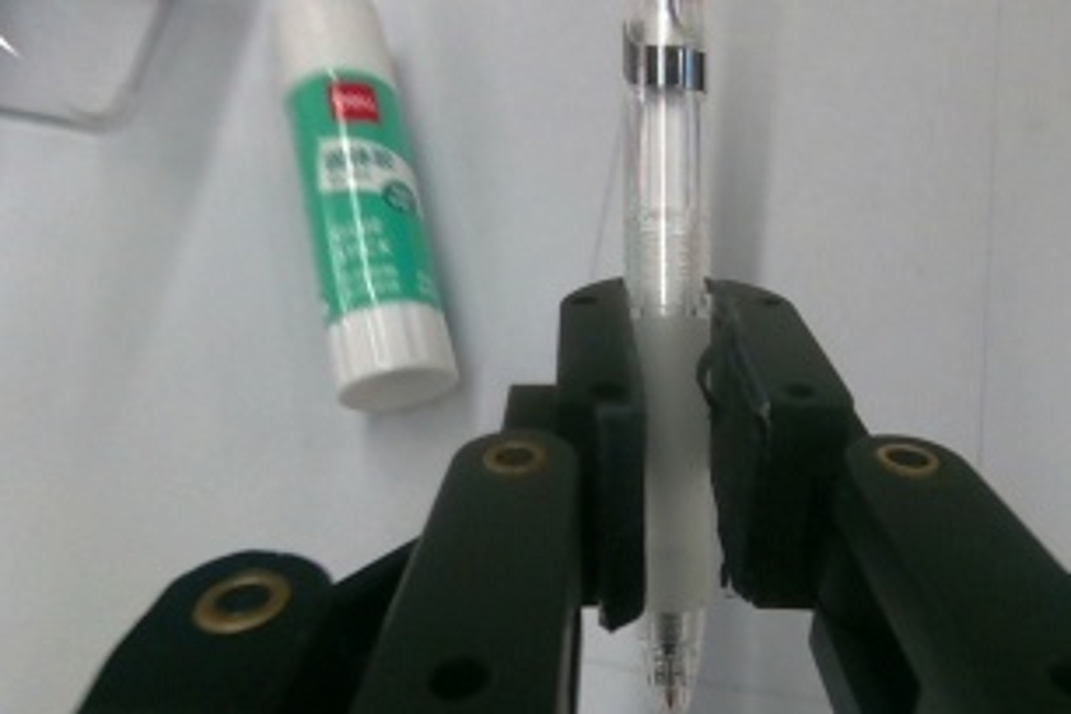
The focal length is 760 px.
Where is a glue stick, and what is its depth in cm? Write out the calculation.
Pixel: (362, 183)
Edges: (308, 210), (418, 190)
Apparent size = √((418 - 308)² + (210 - 190)²) = 112 px
Actual size ≈ 2.3 cm
Distance = focal length × actual size / apparent size = 760 × 2.3 / 112 = 15.6 cm
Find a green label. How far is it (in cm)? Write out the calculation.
Pixel: (376, 267)
Edges: (305, 202), (416, 183)
Apparent size = √((416 - 305)² + (202 - 183)²) = 113 px
Actual size ≈ 2.3 cm
Distance = focal length × actual size / apparent size = 760 × 2.3 / 113 = 15.5 cm
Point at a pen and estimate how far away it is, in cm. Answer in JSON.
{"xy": [680, 502], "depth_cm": 10.2}
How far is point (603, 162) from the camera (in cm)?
18.6
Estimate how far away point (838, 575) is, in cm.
8.3
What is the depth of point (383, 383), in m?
0.153
